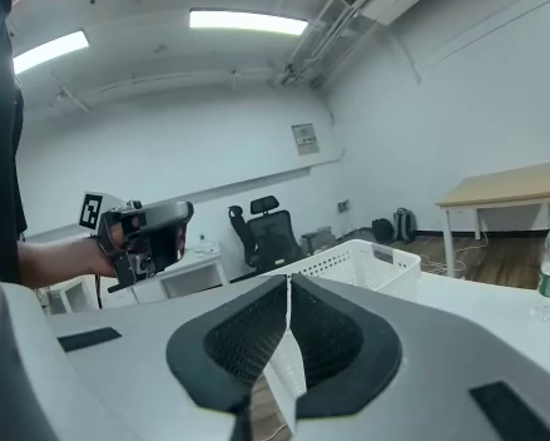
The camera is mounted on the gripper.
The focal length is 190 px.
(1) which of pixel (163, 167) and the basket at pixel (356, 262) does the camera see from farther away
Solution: pixel (163, 167)
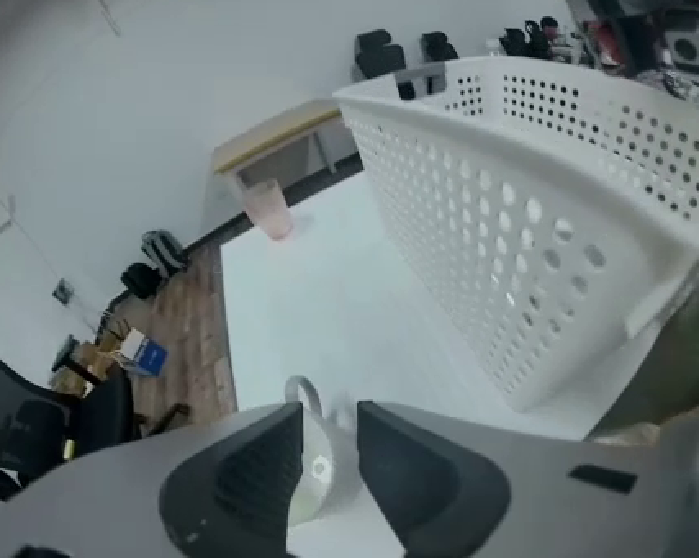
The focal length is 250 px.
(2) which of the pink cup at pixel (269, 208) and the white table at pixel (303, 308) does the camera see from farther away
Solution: the pink cup
